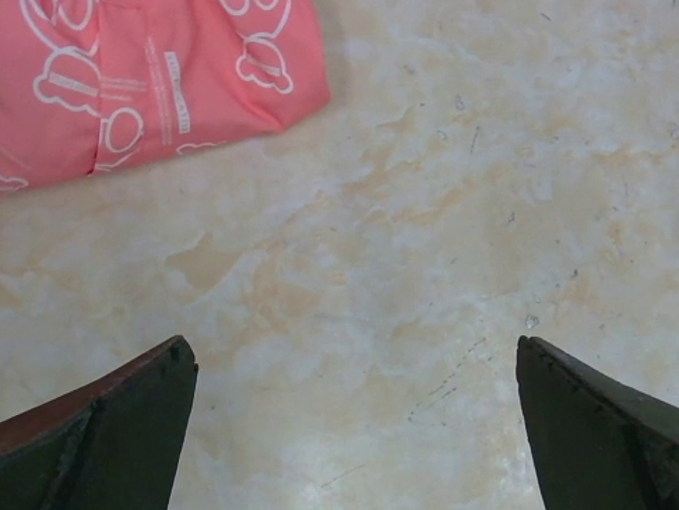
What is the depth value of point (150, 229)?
32 cm
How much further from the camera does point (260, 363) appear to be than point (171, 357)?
18 cm
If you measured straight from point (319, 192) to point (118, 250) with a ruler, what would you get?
12 cm
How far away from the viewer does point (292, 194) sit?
33 cm
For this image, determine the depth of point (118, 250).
31 cm
